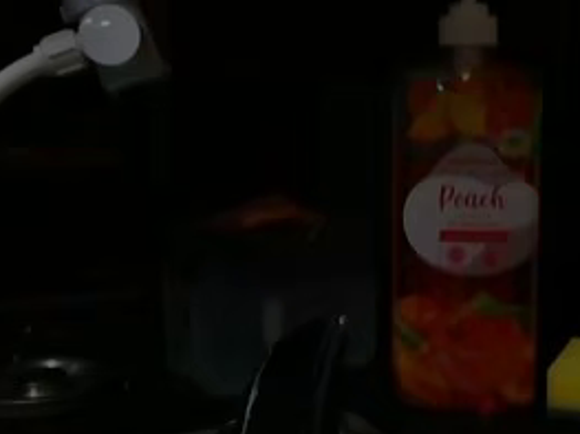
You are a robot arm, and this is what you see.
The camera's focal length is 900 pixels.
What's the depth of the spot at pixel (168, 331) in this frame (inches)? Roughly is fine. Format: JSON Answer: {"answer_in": 23}
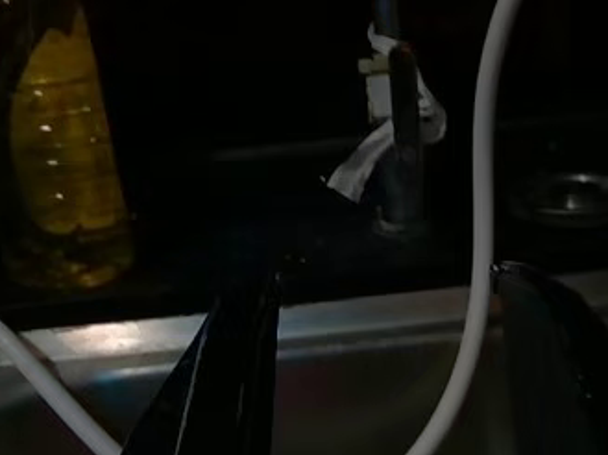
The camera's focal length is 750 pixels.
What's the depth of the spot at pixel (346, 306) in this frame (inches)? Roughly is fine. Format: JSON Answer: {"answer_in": 16}
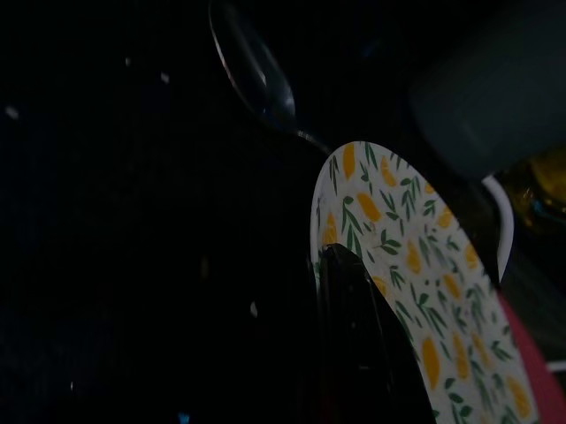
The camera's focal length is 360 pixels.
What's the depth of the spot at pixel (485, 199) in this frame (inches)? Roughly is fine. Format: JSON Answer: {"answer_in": 13}
